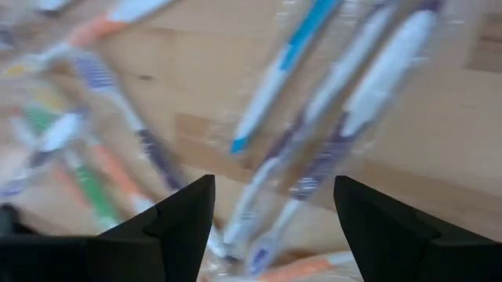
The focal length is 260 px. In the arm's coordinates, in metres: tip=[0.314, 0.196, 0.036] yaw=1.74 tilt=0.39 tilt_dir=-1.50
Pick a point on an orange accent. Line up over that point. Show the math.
Orange accent: pixel (100, 27)
Spot straight below the gripper: (298, 152)
Offset right in the image ~ -0.139 m
Offset up in the image ~ 0.071 m
Image right, in the arm's axes = (cos(yaw), sin(yaw)) = (cos(1.74), sin(1.74)) = (-0.168, 0.986)
Image up, in the arm's axes = (-sin(yaw), cos(yaw)) = (-0.986, -0.168)
Move = offset right * image right + offset up * image up = -0.139 * (-0.168, 0.986) + 0.071 * (-0.986, -0.168) = (-0.047, -0.149) m
Goal = tip + move = (0.314, 0.196) + (-0.047, -0.149) = (0.267, 0.047) m
Distance to move = sqrt((-0.047)**2 + (-0.149)**2) = 0.156 m
Lined up before the move (within 0.02 m)? 0.156 >= 0.02, so no
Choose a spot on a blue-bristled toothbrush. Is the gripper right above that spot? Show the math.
Blue-bristled toothbrush: pixel (239, 228)
Spot straight below the gripper: (298, 152)
Offset right in the image ~ -0.035 m
Offset up in the image ~ -0.059 m
Image right, in the arm's axes = (cos(yaw), sin(yaw)) = (cos(1.74), sin(1.74)) = (-0.168, 0.986)
Image up, in the arm's axes = (-sin(yaw), cos(yaw)) = (-0.986, -0.168)
Move = offset right * image right + offset up * image up = -0.035 * (-0.168, 0.986) + (-0.059) * (-0.986, -0.168) = (0.064, -0.025) m
Goal = tip + move = (0.314, 0.196) + (0.064, -0.025) = (0.378, 0.171) m
Distance to move = sqrt(0.064**2 + (-0.025)**2) = 0.069 m
Lined up (within 0.02 m)? 0.069 >= 0.02, so no
